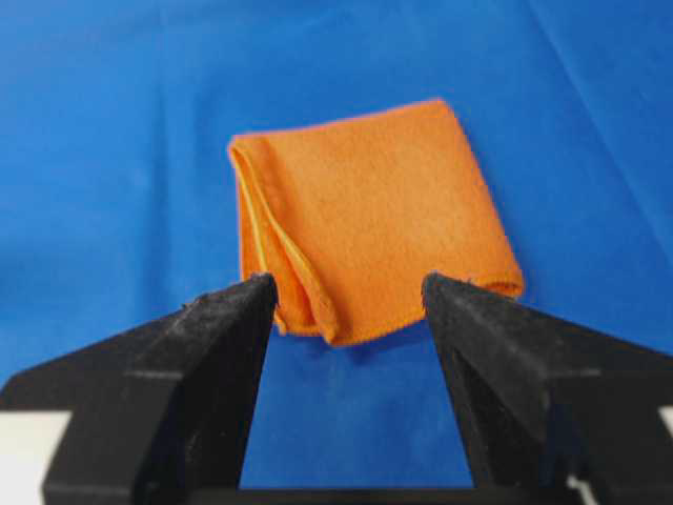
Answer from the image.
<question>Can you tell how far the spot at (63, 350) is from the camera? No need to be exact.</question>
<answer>Approximately 35 centimeters.</answer>
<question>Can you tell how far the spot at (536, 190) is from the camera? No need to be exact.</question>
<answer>Approximately 40 centimeters.</answer>
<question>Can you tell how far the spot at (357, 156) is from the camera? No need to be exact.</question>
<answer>Approximately 40 centimeters.</answer>
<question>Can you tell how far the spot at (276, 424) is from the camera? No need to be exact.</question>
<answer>Approximately 33 centimeters.</answer>
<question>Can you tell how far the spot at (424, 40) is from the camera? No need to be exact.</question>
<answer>Approximately 49 centimeters.</answer>
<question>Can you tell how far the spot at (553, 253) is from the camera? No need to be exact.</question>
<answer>Approximately 37 centimeters.</answer>
